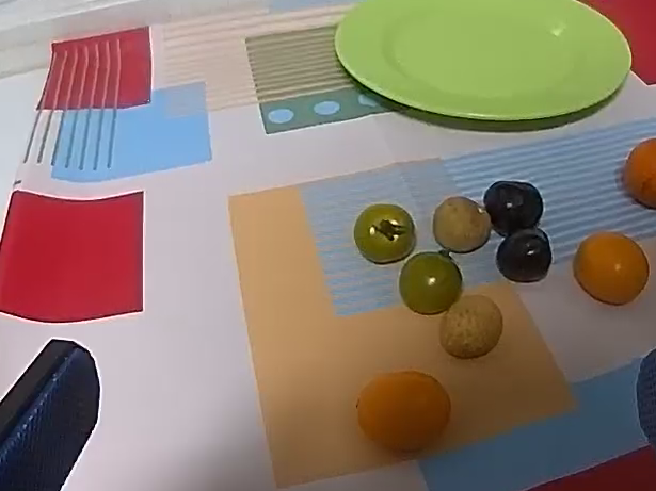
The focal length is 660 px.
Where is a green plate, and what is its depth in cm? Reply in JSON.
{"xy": [473, 50], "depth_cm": 48.7}
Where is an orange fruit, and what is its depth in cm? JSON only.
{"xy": [609, 266], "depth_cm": 28.2}
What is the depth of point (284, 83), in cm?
46.3
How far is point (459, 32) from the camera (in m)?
0.506
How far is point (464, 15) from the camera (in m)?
0.528
